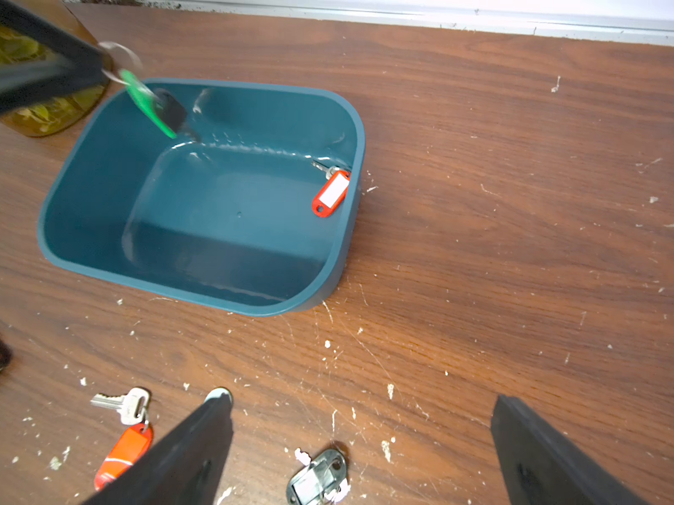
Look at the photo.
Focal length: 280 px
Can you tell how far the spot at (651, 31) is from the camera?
27.2 cm

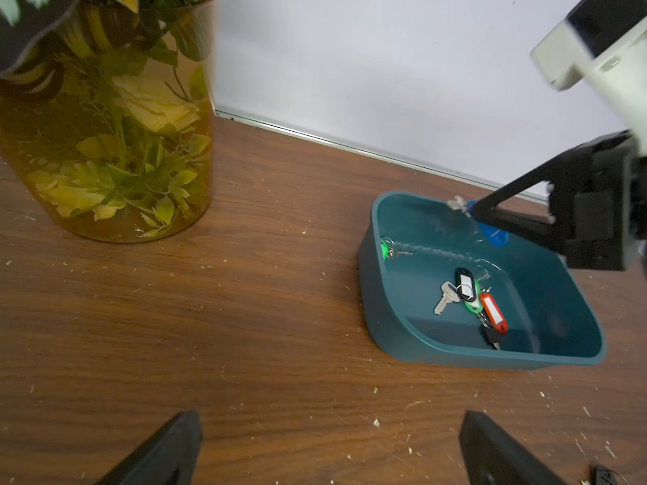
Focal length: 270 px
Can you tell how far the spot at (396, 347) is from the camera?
23.3 cm

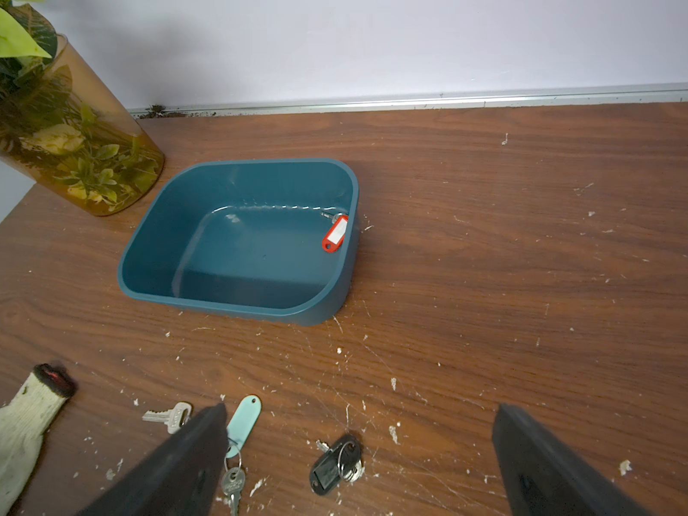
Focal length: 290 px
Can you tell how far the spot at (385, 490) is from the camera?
22.5 cm

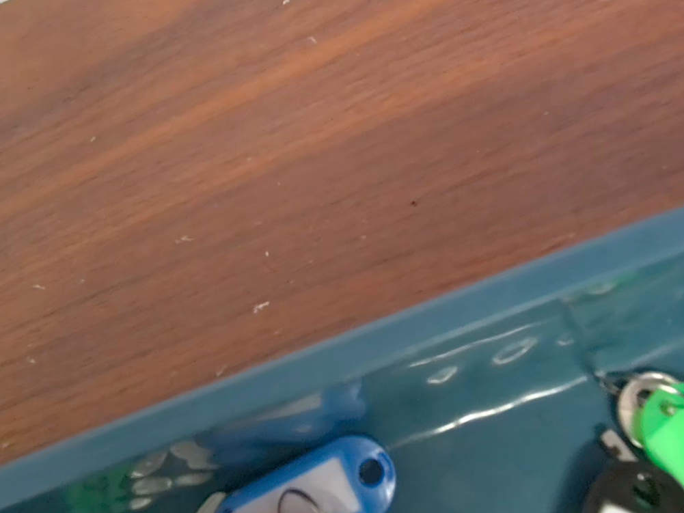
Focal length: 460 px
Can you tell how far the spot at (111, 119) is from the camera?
15.9 cm

